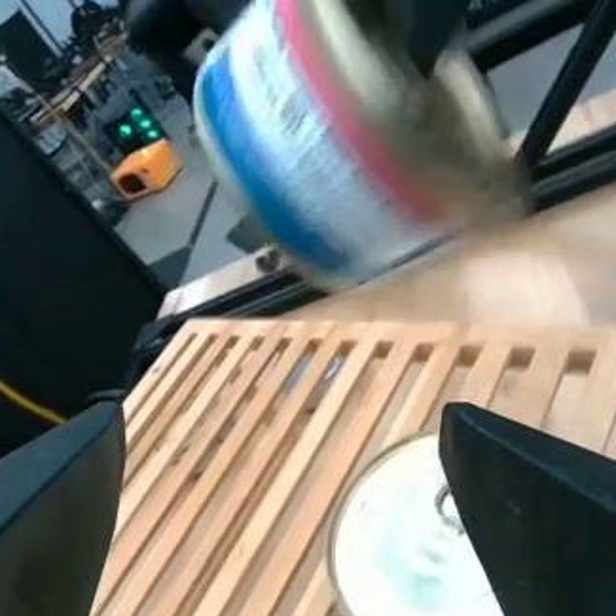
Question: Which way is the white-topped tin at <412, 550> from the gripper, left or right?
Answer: Right

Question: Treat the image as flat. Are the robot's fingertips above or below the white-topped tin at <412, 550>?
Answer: Above

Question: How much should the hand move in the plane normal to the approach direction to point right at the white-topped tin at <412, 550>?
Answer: 53 mm right, 87 mm down

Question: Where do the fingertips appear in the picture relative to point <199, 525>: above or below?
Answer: Above

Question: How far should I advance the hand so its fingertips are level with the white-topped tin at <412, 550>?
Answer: 76 mm

